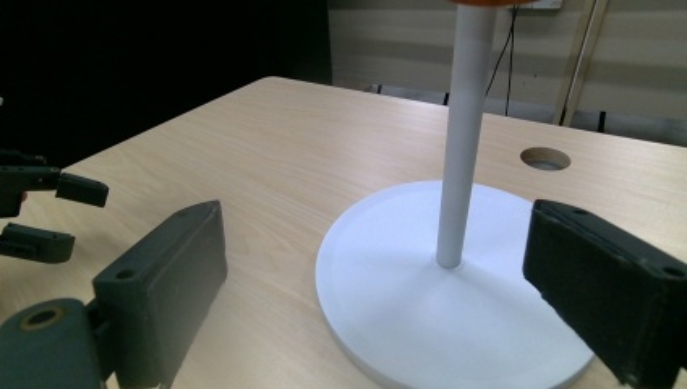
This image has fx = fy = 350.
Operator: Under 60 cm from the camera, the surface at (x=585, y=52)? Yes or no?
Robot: No
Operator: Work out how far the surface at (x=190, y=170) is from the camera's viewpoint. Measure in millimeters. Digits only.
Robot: 461
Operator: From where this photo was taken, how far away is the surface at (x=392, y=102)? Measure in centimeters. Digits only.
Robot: 55.9
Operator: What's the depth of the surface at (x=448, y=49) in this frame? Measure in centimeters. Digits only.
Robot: 152.5
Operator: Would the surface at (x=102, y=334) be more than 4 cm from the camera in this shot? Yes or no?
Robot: Yes
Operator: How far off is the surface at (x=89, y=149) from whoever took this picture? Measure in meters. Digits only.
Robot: 1.316
